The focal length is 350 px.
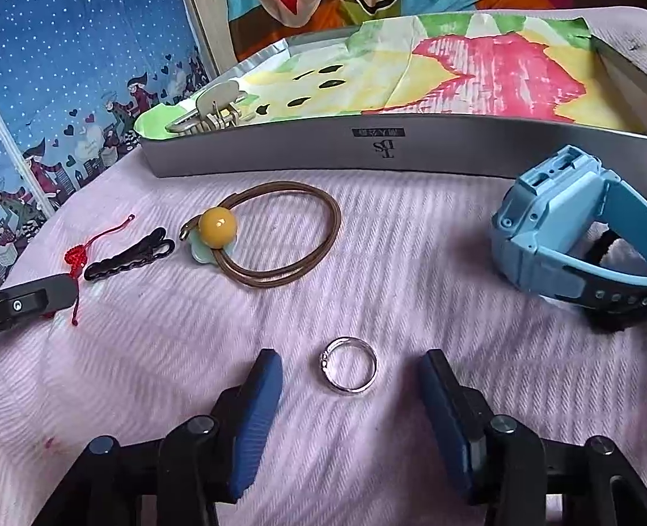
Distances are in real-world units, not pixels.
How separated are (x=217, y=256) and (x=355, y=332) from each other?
0.231ft

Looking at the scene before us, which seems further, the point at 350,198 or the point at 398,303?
the point at 350,198

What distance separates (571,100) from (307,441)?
0.256 m

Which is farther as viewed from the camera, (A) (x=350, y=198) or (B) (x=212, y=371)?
(A) (x=350, y=198)

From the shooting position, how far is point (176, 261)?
15.8cm

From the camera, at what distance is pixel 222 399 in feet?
0.298

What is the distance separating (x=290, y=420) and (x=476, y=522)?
64 mm

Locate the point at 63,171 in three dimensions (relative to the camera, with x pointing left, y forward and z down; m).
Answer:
(0.620, 0.637, -0.218)

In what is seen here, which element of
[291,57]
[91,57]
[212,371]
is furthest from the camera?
[91,57]

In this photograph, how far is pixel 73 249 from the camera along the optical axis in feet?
0.581

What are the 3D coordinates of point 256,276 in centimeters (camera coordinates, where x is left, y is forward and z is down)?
(2.7, 13.9, 0.5)

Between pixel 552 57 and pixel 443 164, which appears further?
pixel 552 57

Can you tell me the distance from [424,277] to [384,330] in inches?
0.92

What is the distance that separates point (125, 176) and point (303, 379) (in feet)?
0.726

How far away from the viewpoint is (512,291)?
104mm

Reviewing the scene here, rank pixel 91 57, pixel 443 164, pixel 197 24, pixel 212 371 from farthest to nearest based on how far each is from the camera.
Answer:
pixel 197 24 → pixel 91 57 → pixel 443 164 → pixel 212 371

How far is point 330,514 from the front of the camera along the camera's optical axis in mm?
77

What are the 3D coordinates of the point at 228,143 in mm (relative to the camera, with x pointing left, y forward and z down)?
(53, 180, -65)

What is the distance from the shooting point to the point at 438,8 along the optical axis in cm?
88.2

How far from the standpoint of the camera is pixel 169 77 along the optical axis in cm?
87.2

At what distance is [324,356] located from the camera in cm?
11.3

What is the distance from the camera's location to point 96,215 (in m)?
0.202

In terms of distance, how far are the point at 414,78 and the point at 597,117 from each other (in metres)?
0.144
